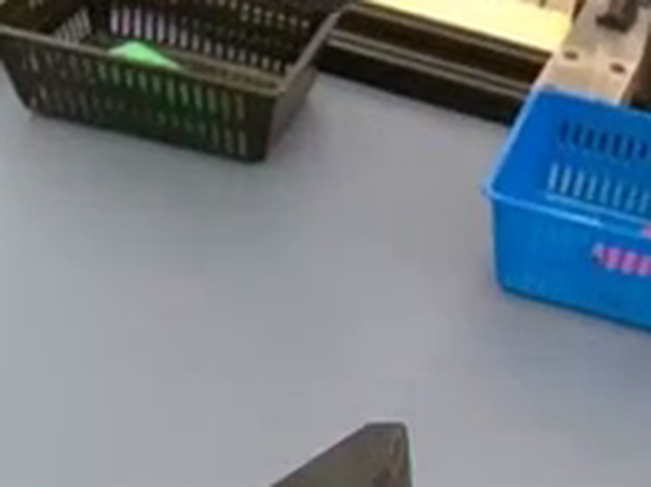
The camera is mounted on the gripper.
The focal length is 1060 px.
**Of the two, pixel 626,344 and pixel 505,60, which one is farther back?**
Pixel 505,60

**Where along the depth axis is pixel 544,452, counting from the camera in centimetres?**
40.7 cm

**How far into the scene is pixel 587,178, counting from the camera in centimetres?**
53.9 cm

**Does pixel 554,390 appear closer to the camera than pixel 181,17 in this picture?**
Yep

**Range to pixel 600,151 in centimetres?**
53.1 cm

